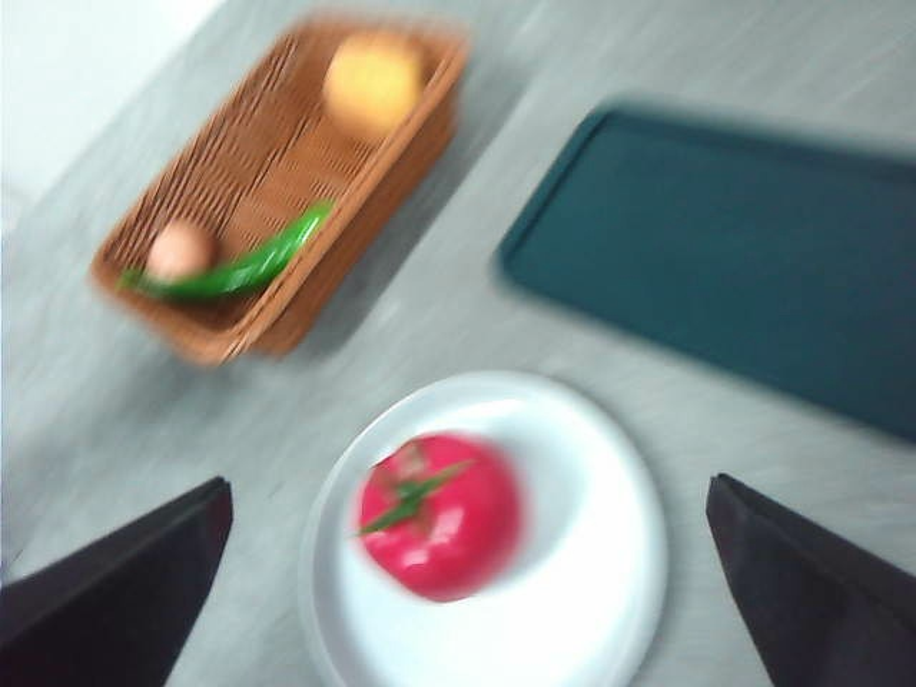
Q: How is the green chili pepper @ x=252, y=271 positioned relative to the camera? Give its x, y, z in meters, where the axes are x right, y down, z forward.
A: (-0.150, -0.049, 0.446)
